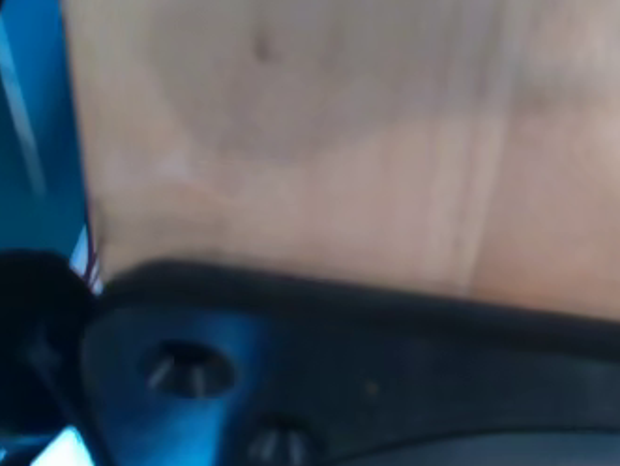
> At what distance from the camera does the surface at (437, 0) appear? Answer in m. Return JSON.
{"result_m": 0.089}
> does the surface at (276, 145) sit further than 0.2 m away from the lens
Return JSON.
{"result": false}
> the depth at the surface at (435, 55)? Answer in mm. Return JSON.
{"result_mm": 93}
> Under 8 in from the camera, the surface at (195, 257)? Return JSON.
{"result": true}
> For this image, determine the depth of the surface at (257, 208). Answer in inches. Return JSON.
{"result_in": 4.3}
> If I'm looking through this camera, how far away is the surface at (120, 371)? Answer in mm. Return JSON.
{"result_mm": 123}
